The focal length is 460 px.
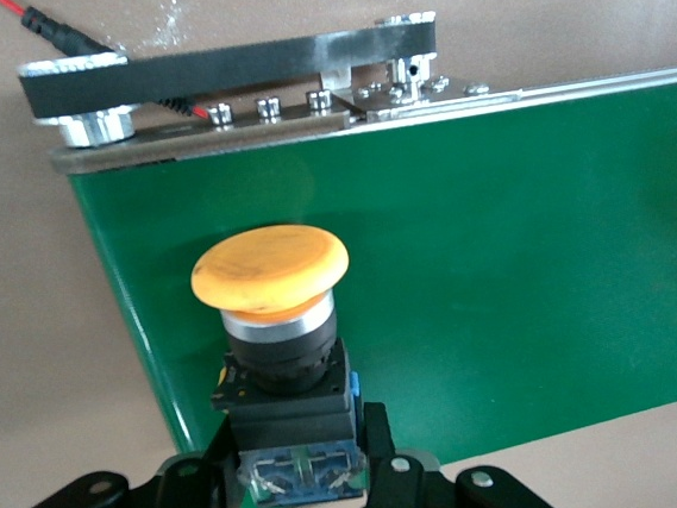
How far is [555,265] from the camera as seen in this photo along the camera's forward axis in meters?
0.165

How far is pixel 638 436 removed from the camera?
0.348 m

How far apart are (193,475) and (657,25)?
0.260 m

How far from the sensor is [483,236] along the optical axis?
6.02 inches

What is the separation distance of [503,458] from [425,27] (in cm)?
28.9

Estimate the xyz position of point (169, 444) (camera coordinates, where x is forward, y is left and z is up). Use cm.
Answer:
(25.3, 9.4, -10.6)

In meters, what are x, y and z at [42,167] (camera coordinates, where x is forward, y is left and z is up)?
(0.180, 0.117, 0.034)

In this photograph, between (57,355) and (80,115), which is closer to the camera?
(80,115)

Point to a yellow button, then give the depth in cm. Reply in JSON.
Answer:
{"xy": [269, 277], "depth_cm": 10.6}

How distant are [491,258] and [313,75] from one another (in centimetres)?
10.1

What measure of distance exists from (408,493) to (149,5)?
17.7 centimetres

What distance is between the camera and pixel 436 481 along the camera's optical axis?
0.117 m

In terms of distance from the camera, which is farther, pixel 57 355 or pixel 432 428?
pixel 57 355

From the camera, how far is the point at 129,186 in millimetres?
125

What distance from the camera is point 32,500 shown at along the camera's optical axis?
0.815 feet

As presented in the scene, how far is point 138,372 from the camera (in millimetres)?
229

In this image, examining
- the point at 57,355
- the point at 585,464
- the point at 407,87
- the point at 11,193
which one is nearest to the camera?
the point at 407,87

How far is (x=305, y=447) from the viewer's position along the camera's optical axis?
0.127 m
